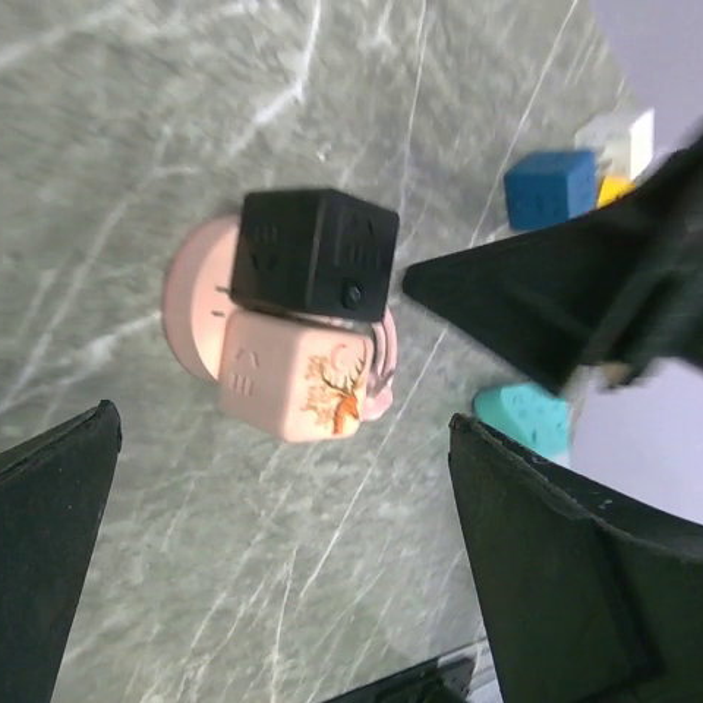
### Along the approach direction, how far is the plug past the fingertips? Give it in cm. Tell me briefly.
Around 12 centimetres to go.

### In the left-right direction, how far is the plug from the fingers? Give it in cm. Tell me briefly.
Maybe 1 centimetre to the right.

